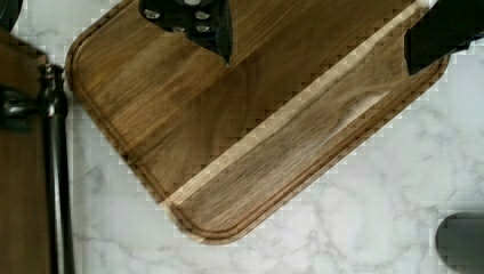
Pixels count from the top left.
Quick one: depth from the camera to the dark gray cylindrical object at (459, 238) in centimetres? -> 36.0 cm.
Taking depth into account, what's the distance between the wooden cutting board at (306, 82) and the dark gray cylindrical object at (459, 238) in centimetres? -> 22.8 cm.
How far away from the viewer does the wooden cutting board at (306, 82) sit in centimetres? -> 40.9 cm.
